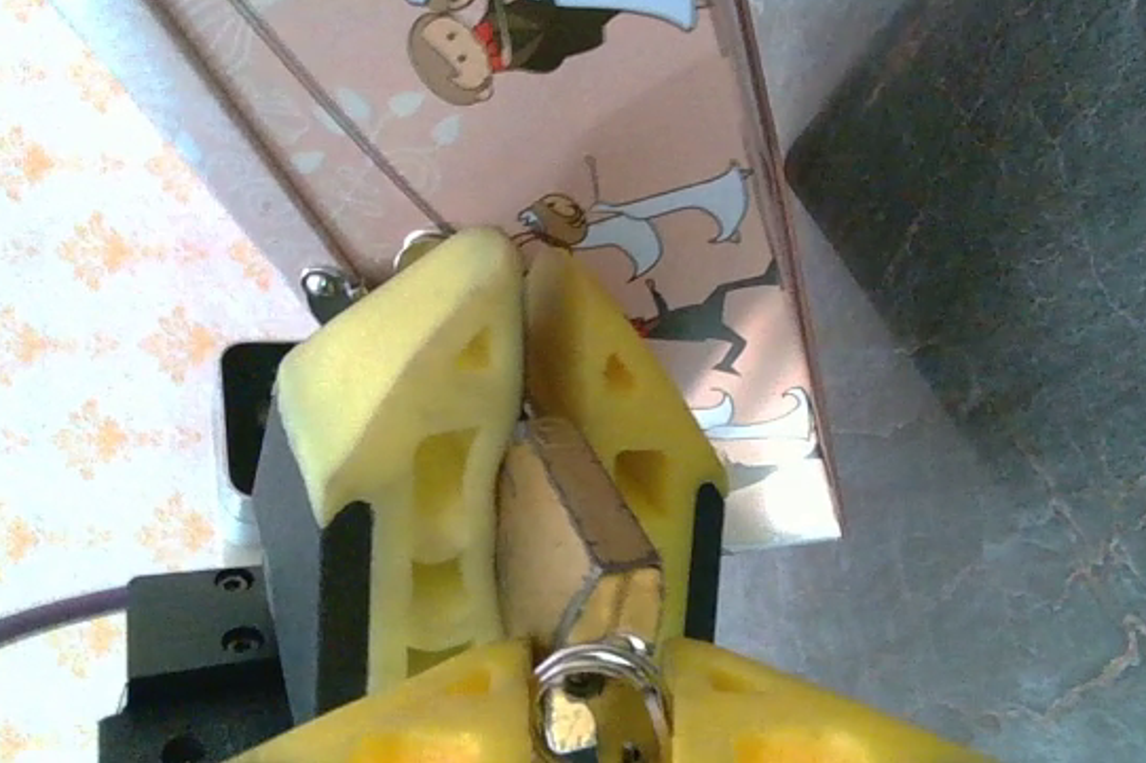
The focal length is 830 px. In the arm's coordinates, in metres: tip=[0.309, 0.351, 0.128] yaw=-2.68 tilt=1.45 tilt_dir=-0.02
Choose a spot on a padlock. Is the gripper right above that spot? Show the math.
Padlock: at (567, 537)
Spot straight below the gripper: (610, 682)
Error right in the image ≈ 0.005 m (as if seen from straight overhead; perspective puts the point's pixel left of the landing spot)
Error up in the image ≈ 0.017 m
Image right, in the arm's axes = (cos(yaw), sin(yaw)) = (cos(-2.68), sin(-2.68)) = (-0.895, -0.445)
Image up, in the arm's axes = (-sin(yaw), cos(yaw)) = (0.445, -0.895)
Move = error right · image right + error up · image up = 0.005 · (-0.895, -0.445) + 0.017 · (0.445, -0.895) = (0.003, -0.017) m
Goal = tip + move = (0.309, 0.351) + (0.003, -0.017) = (0.312, 0.334) m
Length of the move = √(0.003² + (-0.017)²) = 0.017 m
Lined up (within 0.02 m)? 0.017 < 0.02, so yes
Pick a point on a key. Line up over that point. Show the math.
Key: at (601, 709)
Spot straight below the gripper: (610, 682)
Error right in the image ≈ 0.004 m
Error up in the image ≈ -0.001 m
Image right, in the arm's axes = (cos(yaw), sin(yaw)) = (cos(-2.68), sin(-2.68)) = (-0.895, -0.445)
Image up, in the arm's axes = (-sin(yaw), cos(yaw)) = (0.445, -0.895)
Move = error right · image right + error up · image up = 0.004 · (-0.895, -0.445) + (-0.001) · (0.445, -0.895) = (-0.004, -0.001) m
Goal = tip + move = (0.309, 0.351) + (-0.004, -0.001) = (0.305, 0.350) m
Length of the move = √((-0.004)² + (-0.001)²) = 0.004 m
Lined up to begin with (within 0.02 m)? 0.004 < 0.02, so yes
